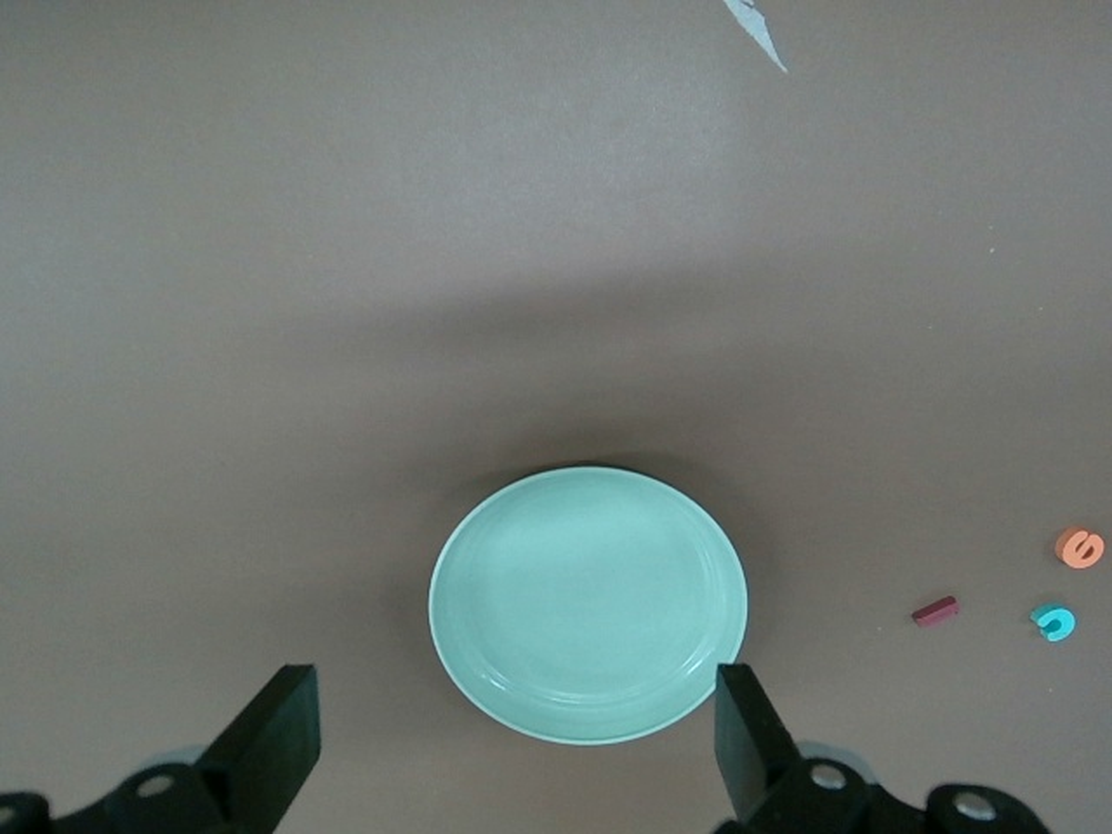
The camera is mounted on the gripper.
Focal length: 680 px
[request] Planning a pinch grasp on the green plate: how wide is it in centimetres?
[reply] 19.5 cm.
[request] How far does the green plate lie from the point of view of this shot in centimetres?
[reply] 43.7 cm.
